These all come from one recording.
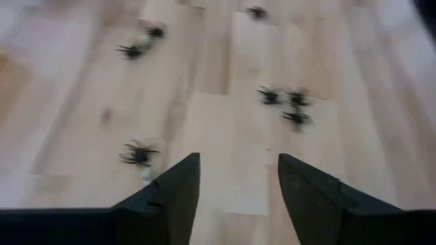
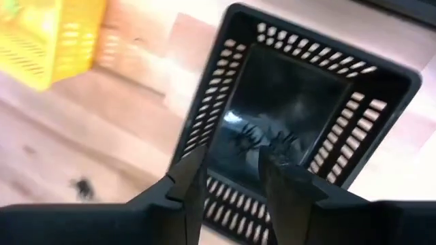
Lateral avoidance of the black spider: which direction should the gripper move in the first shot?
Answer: right
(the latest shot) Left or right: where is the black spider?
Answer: left
